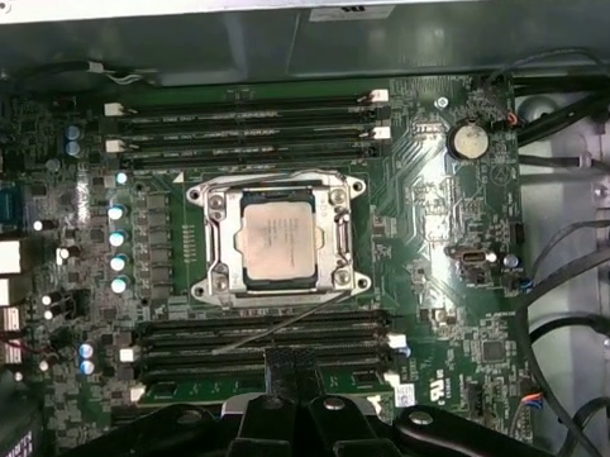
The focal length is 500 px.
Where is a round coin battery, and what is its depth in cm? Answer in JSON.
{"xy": [470, 137], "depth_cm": 28.7}
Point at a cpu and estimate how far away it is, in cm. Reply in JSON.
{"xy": [276, 241], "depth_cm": 28.3}
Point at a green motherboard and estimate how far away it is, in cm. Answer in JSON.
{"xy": [442, 206], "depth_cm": 29.2}
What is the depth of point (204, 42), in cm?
21.0
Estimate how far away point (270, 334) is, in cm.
28.6
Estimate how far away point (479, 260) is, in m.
0.281
